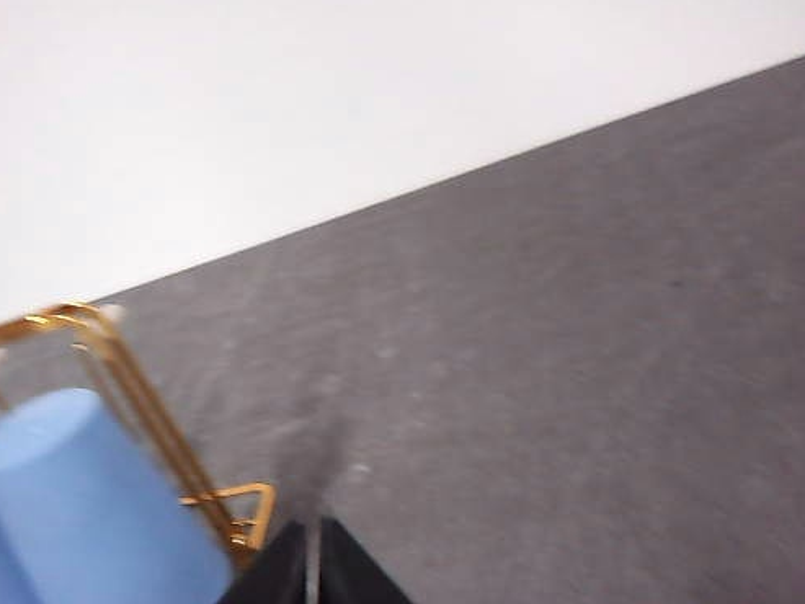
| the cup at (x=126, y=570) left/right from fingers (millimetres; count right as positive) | -76 |
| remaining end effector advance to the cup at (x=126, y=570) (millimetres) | 151 |
